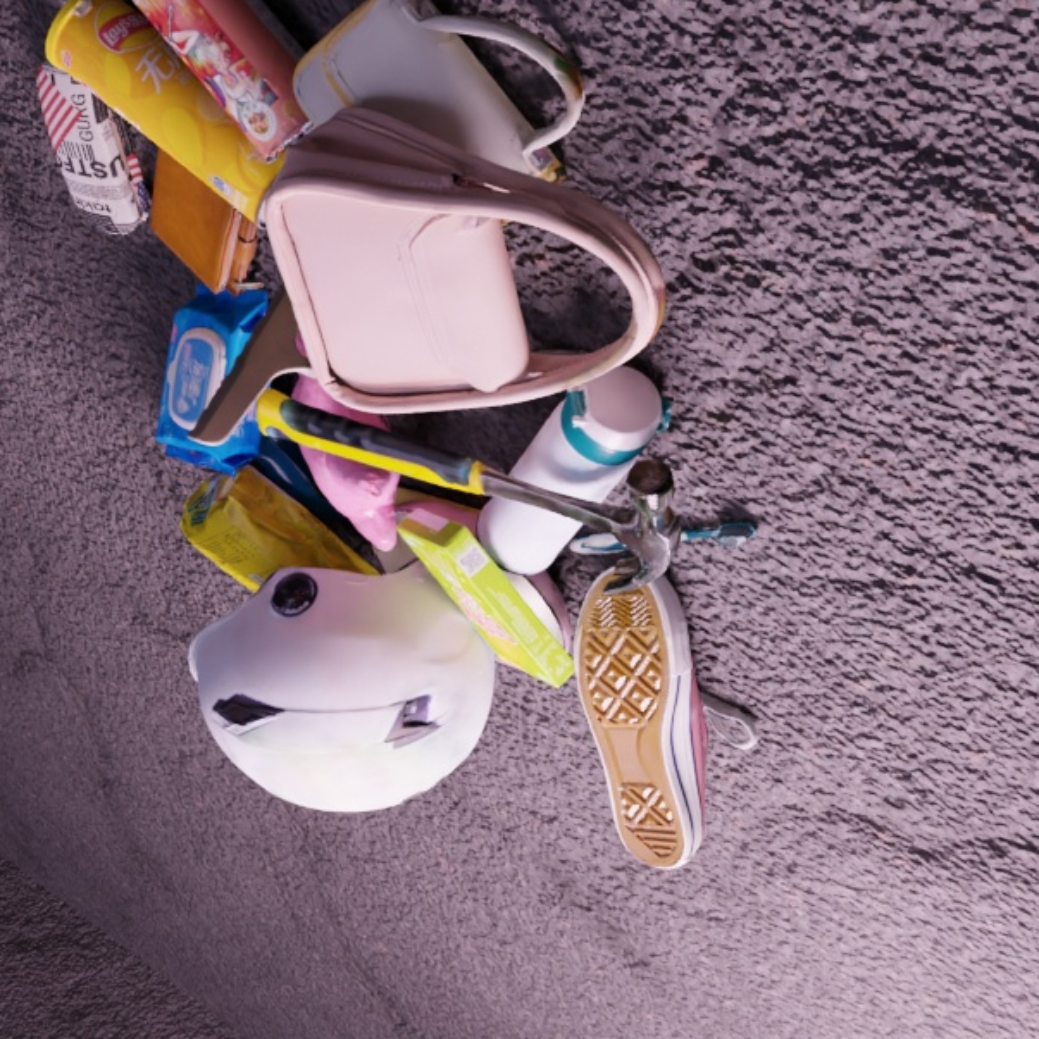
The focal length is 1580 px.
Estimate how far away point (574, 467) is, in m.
1.075
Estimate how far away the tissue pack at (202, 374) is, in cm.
132.2
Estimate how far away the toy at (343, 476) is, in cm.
124.0
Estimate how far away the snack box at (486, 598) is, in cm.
121.8
